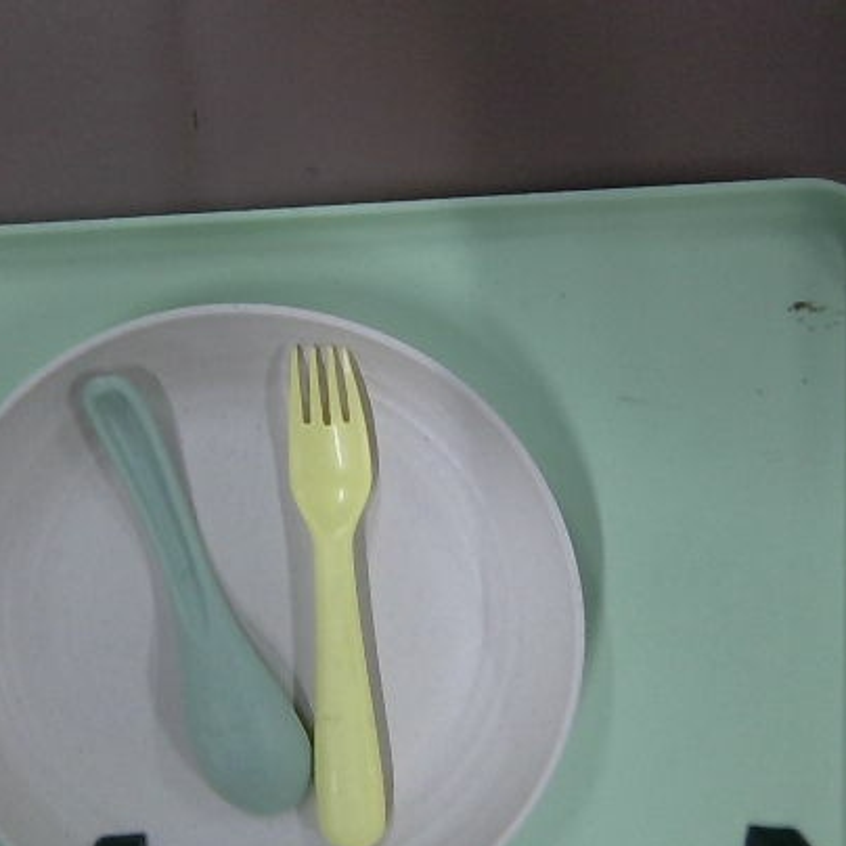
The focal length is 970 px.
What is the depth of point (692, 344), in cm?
30.8
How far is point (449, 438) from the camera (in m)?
0.304
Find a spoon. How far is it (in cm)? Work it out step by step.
Pixel: (250, 742)
Opposite edges: (80, 392), (281, 809)
Size in pixels = √((281 - 80)² + (809 - 392)²) = 463 px
True size ≈ 15.0 cm
Depth = focal length · true size / size in pixels = 970 · 15.0 / 463 = 31.4 cm
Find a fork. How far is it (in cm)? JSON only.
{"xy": [325, 403], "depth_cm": 29.8}
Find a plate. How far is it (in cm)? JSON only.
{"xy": [51, 669], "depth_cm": 31.7}
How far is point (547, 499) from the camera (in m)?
0.290
